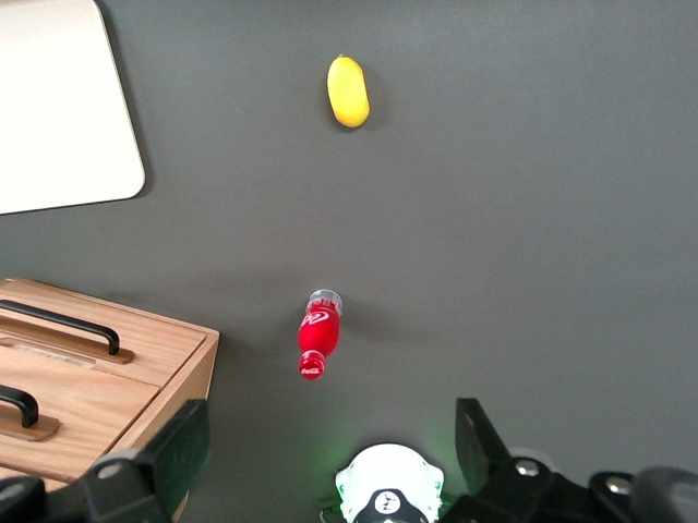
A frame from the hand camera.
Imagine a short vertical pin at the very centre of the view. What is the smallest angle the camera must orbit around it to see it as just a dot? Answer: ~17 deg
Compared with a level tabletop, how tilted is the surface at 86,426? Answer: ~88 deg
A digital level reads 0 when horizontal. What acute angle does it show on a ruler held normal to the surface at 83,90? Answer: ~89 deg
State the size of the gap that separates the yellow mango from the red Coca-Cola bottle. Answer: ~23.8 cm
